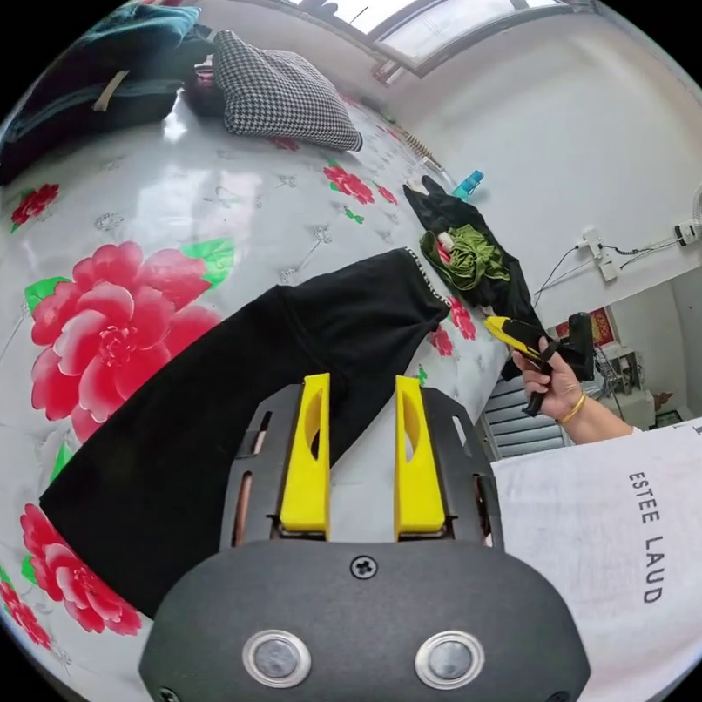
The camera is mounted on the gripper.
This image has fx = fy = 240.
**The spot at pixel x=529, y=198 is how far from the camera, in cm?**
About 103.8 centimetres.

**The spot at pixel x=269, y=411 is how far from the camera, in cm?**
About 9.5 centimetres.

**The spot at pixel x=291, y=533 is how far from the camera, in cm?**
About 5.6 centimetres.

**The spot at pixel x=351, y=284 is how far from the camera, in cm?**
About 29.5 centimetres.

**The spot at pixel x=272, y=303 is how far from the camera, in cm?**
About 22.4 centimetres.

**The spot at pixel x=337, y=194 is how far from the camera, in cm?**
About 42.8 centimetres.

